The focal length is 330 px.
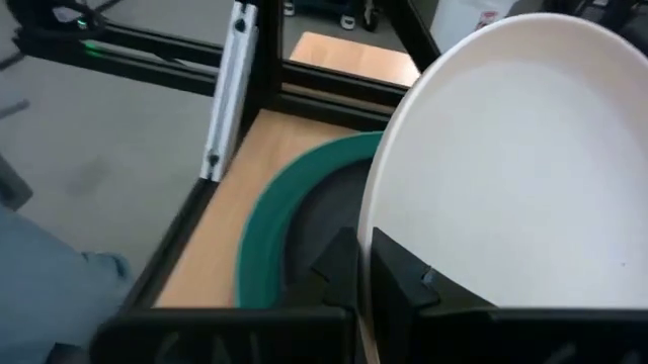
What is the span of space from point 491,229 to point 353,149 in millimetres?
148

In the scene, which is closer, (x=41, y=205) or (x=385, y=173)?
(x=385, y=173)

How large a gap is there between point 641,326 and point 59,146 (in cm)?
144.6

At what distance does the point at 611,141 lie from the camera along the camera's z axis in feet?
0.478

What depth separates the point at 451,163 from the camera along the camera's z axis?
0.121 meters

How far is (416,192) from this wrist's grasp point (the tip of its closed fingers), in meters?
0.027

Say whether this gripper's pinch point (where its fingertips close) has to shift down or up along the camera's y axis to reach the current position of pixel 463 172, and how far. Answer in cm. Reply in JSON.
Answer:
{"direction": "up", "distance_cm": 2.2}

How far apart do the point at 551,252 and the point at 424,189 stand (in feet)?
0.230

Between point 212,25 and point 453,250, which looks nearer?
point 453,250

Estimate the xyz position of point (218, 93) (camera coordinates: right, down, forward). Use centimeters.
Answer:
(-8.9, -7.4, 27.0)

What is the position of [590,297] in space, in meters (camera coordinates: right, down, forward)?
(0.115, 0.050, 0.140)

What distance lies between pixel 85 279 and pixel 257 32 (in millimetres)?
225

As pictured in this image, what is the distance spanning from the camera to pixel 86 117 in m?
1.213

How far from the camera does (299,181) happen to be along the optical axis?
23.7 centimetres

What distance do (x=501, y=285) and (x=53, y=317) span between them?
246 millimetres

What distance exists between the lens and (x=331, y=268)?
0.241ft

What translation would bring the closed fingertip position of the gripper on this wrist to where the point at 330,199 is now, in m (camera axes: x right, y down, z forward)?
(-0.007, -0.006, 0.128)

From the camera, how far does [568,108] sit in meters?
0.138

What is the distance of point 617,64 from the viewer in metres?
0.134

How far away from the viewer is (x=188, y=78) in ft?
1.080

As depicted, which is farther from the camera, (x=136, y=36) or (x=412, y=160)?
(x=136, y=36)

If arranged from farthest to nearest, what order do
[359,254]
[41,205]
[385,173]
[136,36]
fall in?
1. [41,205]
2. [136,36]
3. [385,173]
4. [359,254]

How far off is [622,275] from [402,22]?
0.711ft

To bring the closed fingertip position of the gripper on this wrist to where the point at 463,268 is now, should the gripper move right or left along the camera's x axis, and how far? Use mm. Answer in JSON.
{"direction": "right", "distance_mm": 42}

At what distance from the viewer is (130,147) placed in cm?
114.7

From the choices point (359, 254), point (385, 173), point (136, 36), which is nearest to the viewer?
point (359, 254)

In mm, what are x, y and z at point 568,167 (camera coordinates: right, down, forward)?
(106, -7, 141)
